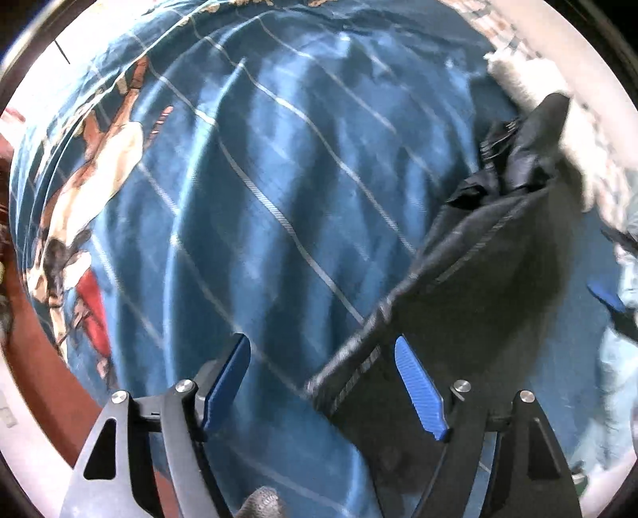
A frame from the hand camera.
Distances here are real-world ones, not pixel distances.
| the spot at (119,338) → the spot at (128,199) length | 9.8 centimetres. |
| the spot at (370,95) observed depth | 17.7 centimetres. |
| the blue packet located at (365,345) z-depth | No blue packet in view. |
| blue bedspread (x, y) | (259,199) |
